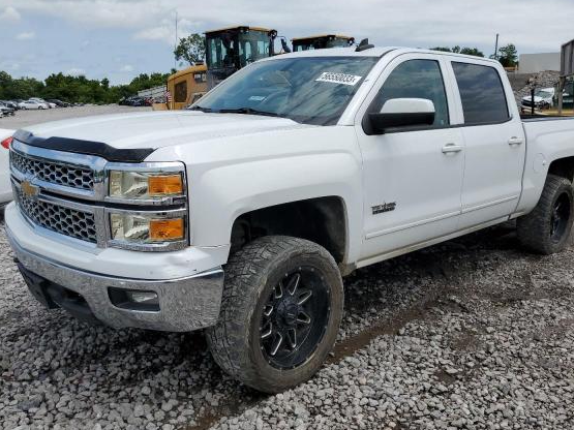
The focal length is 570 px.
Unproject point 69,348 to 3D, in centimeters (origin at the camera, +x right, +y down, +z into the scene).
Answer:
(-139, 85, 364)

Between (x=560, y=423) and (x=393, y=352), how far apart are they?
3.39 ft

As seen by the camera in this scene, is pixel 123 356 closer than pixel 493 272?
Yes

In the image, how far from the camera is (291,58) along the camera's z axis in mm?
4299

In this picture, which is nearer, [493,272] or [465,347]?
[465,347]

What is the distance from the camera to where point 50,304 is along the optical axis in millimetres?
3070

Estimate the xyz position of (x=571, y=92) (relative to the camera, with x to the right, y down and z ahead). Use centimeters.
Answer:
(1253, -540, 2464)

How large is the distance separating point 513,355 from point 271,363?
1609 millimetres

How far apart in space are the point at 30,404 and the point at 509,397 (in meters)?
2.59

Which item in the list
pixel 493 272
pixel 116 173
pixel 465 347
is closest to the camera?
pixel 116 173

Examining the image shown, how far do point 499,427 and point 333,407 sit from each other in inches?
32.9

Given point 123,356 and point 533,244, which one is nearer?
point 123,356

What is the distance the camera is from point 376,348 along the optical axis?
3.67 m

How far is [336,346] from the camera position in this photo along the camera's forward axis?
372cm

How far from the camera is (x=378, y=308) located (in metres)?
4.34

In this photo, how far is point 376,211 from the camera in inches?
139

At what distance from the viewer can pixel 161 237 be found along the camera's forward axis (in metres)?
2.59

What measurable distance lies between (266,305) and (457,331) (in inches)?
64.2

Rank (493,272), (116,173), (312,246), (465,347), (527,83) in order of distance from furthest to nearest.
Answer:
(527,83) → (493,272) → (465,347) → (312,246) → (116,173)

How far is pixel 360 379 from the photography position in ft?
10.8

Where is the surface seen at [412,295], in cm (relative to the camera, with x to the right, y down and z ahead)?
(102, 65, 461)

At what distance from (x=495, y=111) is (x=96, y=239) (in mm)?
3473

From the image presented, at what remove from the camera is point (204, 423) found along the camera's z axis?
114 inches
